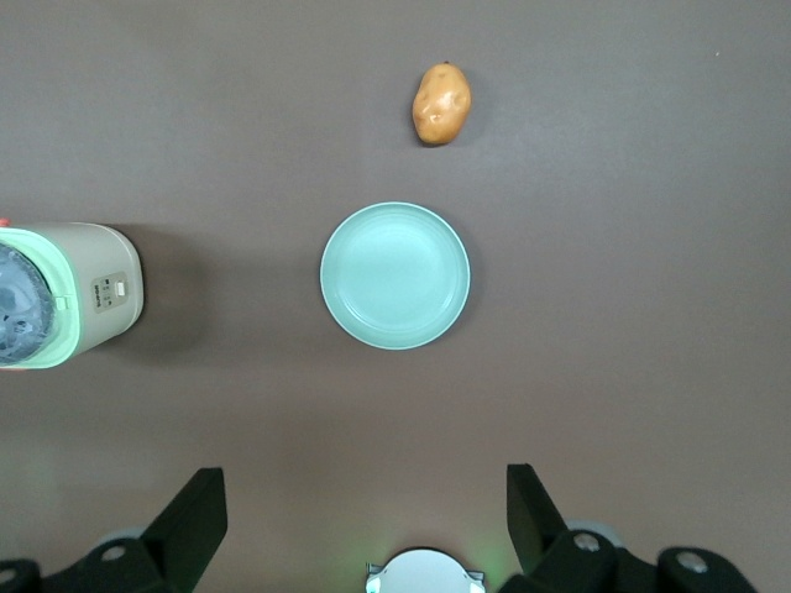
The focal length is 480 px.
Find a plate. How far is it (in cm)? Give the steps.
Pixel: (393, 262)
Opposite edges: (320, 276), (469, 276)
Size in the image = 469 - 320 = 149 px
Real size ~ 19.6 cm
Depth = focal length * real size / size in the image = 480 * 19.6 / 149 = 63.1 cm
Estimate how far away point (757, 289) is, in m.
0.625
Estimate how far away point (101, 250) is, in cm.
59.2
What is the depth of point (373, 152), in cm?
62.3
